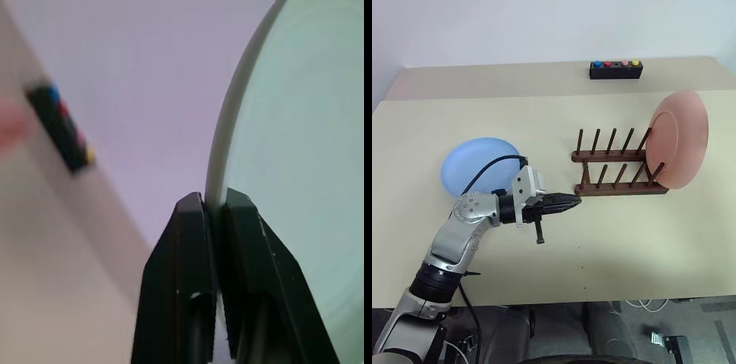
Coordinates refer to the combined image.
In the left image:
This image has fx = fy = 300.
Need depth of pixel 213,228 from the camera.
7.9 cm

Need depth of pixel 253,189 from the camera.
11.6 cm

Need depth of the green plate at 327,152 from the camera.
13.9 cm

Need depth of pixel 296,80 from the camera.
12.0 cm

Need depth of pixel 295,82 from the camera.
12.0 cm

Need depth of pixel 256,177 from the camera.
11.6 cm

